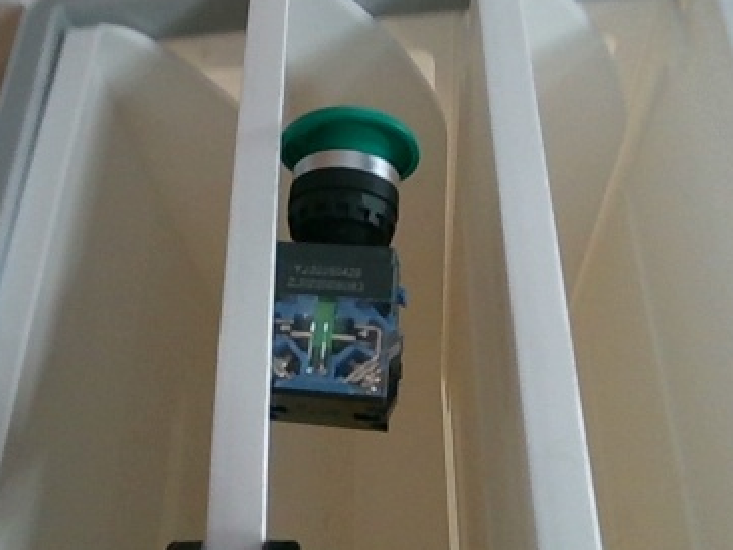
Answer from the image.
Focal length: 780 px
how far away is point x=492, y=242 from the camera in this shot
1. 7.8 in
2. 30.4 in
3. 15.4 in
1
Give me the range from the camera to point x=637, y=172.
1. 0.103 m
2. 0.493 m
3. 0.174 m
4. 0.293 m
4
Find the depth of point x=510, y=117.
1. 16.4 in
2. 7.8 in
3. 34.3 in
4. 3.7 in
2
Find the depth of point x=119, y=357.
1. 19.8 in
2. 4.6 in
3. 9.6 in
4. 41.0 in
3
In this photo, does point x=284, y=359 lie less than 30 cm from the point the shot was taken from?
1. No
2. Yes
2
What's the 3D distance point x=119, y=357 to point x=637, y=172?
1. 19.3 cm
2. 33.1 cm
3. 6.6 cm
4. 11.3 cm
1
